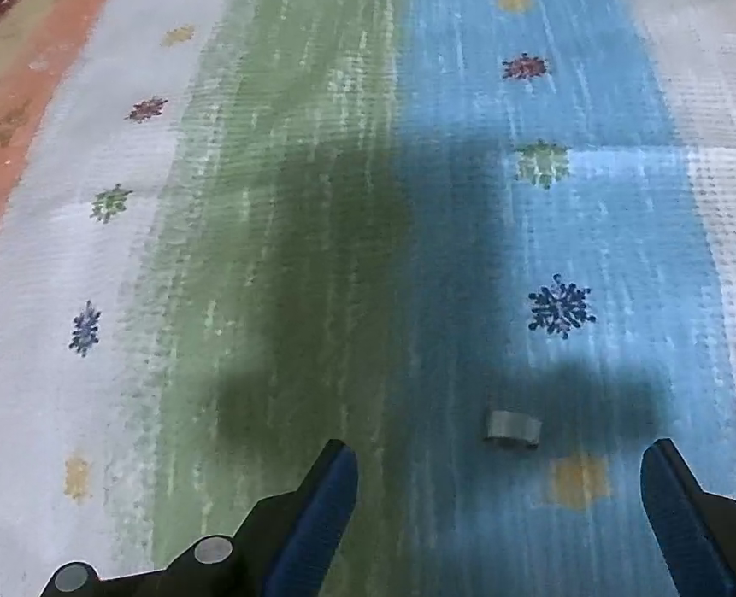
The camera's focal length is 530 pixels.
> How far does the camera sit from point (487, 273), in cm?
about 17.7 cm
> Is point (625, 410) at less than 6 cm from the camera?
nope
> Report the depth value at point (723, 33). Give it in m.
about 0.196 m
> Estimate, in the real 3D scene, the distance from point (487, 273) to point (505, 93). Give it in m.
about 0.084 m
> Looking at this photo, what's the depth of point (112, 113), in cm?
about 24.6 cm
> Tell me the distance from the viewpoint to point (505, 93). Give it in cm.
about 20.4 cm
